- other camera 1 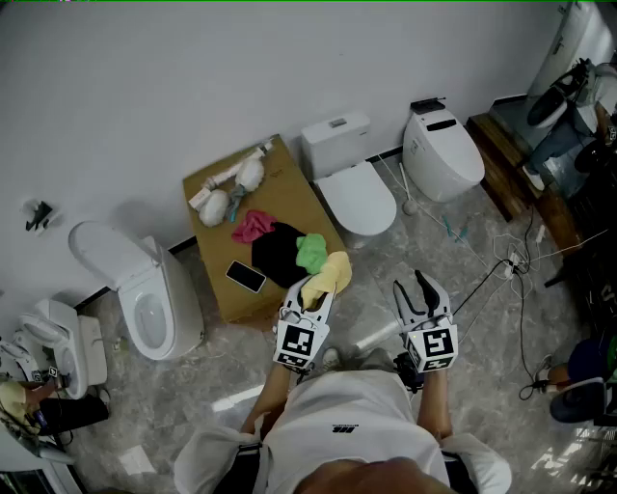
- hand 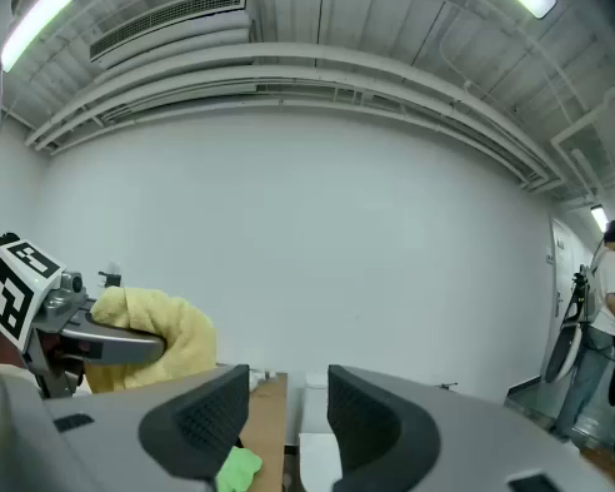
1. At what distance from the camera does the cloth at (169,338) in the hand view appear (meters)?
0.14 m
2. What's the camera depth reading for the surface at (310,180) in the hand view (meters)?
1.29 m
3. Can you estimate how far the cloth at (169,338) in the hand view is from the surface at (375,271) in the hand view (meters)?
1.20 m
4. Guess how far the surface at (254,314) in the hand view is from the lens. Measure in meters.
1.06 m
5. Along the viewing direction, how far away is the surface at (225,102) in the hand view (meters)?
1.26 m
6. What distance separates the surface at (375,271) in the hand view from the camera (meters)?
1.19 m
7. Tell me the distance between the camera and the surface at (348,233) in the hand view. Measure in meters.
1.23 m
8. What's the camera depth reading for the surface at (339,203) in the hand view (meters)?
1.27 m
